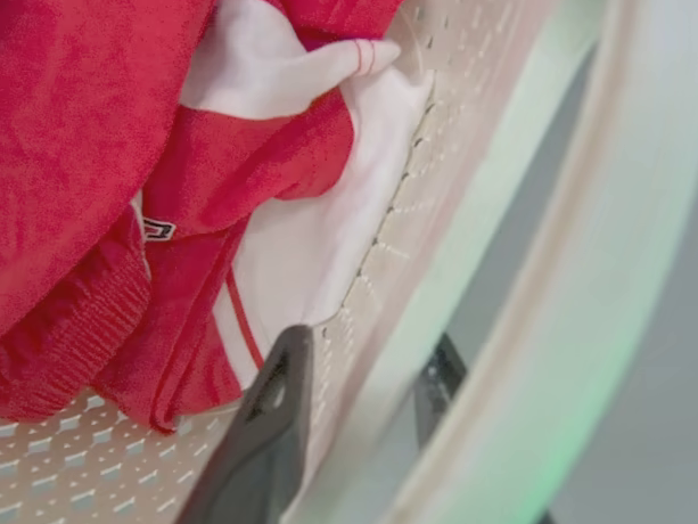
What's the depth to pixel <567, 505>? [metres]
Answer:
0.24 m
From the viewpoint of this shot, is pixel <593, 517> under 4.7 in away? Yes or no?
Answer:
no
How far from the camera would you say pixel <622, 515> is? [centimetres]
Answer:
24 cm
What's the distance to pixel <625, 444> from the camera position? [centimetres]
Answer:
24 cm
